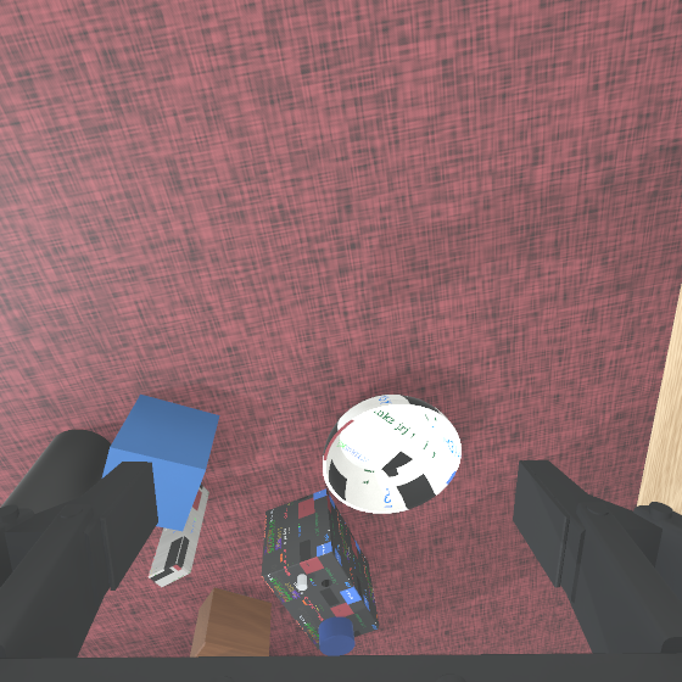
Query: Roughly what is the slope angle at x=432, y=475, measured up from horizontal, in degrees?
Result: Roughly 71 deg.
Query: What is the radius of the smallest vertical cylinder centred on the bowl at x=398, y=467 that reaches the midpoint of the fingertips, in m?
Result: Roughly 0.090 m.
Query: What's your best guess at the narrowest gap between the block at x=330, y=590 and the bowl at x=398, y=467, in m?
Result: Roughly 0.021 m.
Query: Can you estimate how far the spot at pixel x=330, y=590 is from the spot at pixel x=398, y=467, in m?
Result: Roughly 0.089 m.
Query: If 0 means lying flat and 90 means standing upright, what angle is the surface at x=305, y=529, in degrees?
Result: Roughly 90 deg.
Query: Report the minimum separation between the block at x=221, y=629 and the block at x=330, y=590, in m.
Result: Roughly 0.041 m.
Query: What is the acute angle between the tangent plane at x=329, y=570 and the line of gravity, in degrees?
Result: Roughly 90 deg.
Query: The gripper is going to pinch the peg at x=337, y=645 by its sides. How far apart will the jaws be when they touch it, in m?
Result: Roughly 0.023 m.
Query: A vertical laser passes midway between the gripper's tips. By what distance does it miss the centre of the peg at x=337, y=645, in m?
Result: Roughly 0.205 m.
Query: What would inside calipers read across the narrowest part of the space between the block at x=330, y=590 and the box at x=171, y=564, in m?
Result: Roughly 0.043 m.
